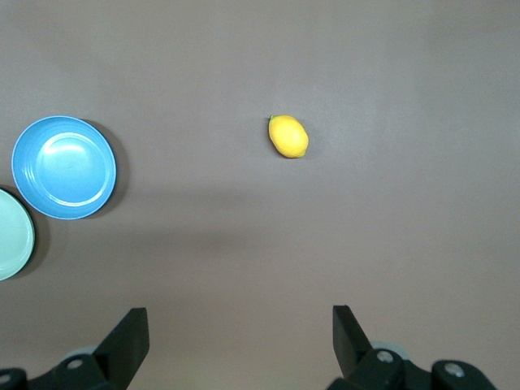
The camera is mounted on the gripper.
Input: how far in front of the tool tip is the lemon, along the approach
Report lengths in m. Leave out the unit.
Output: 0.401
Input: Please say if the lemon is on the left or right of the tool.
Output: right
